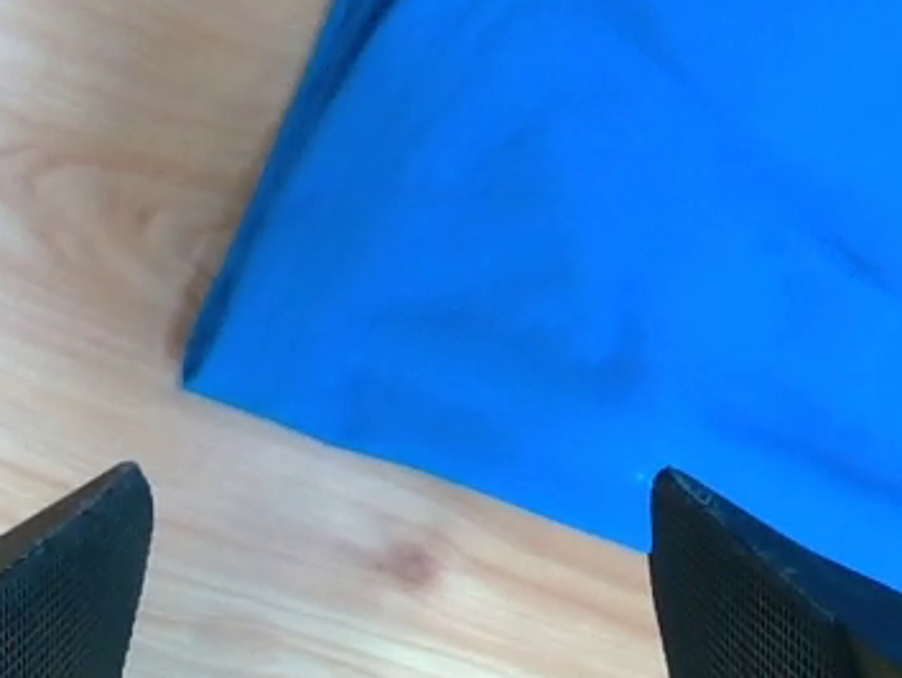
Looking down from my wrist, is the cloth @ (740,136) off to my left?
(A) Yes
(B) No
B
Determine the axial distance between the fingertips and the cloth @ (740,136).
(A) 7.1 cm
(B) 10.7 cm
B
